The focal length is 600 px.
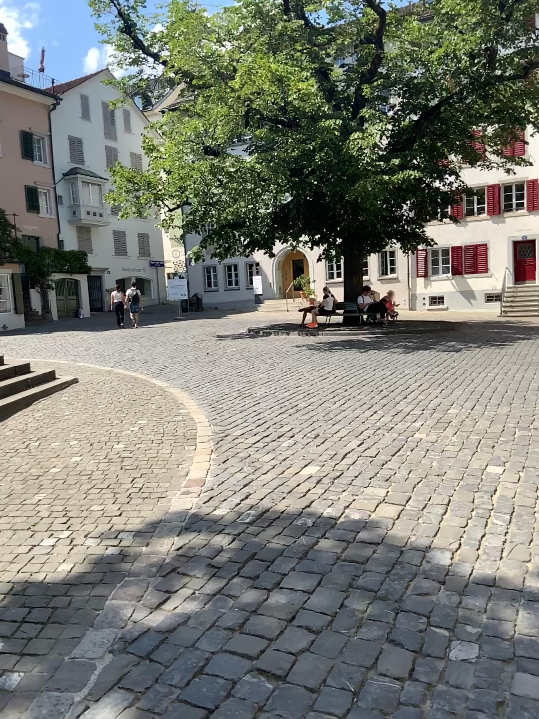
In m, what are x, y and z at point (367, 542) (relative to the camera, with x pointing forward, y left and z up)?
(3.41, -0.55, -1.05)

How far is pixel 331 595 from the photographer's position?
2836 millimetres

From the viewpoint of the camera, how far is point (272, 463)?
190 inches

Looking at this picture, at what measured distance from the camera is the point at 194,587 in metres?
3.01

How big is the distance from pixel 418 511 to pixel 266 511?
0.98 metres

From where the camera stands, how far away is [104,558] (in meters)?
3.36

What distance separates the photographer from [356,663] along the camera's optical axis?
2338 millimetres

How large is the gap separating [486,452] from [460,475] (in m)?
0.54

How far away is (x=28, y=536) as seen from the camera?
3.70 meters

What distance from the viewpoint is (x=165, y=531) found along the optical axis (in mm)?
3695

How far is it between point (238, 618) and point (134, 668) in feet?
1.65

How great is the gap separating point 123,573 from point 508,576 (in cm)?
198

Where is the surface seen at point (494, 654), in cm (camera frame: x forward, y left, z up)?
(236, -88, -117)

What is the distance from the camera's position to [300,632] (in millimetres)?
2553

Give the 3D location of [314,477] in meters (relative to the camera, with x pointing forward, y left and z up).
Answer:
(4.49, -0.33, -0.90)

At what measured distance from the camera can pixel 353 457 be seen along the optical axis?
4.87m
